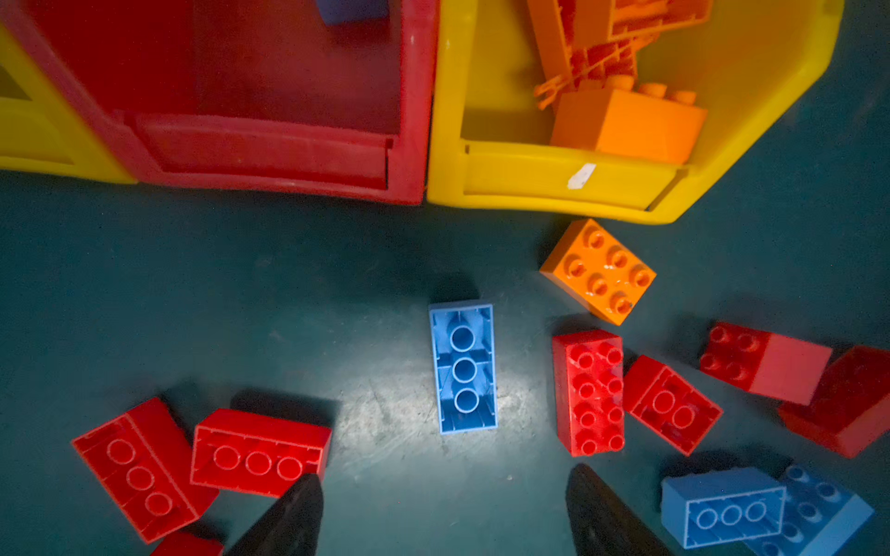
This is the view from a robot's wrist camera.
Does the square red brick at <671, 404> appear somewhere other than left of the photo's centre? yes
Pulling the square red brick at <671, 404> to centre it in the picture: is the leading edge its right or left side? left
